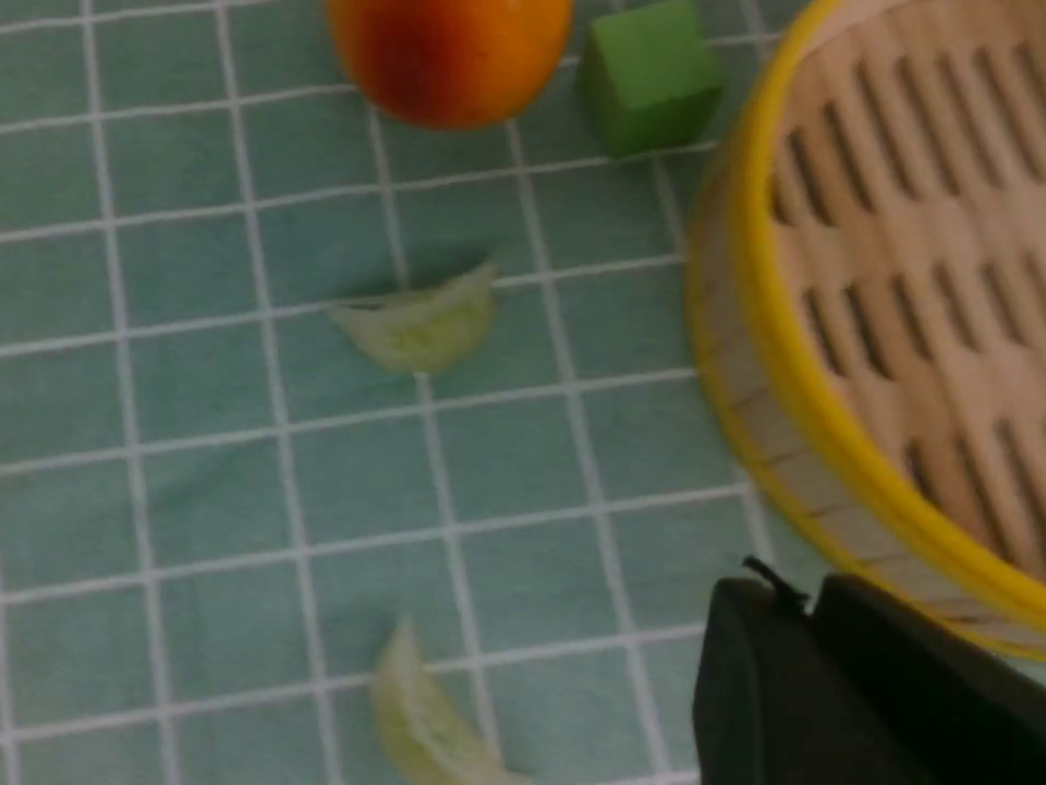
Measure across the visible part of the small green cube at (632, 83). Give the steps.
True size ~ 4.7 cm
Edge pixels: (580, 97), (717, 61)
Apparent size = sqrt((717 - 580)**2 + (97 - 61)**2) = 142 px
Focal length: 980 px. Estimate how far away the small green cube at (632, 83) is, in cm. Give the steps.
Depth = focal length * true size / apparent size = 980 * 4.7 / 142 = 32.4 cm
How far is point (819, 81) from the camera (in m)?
0.323
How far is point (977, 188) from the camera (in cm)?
31.3
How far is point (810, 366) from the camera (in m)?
0.260
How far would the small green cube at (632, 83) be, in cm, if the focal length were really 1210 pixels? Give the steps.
Depth = focal length * true size / apparent size = 1210 * 4.7 / 142 = 40.0 cm
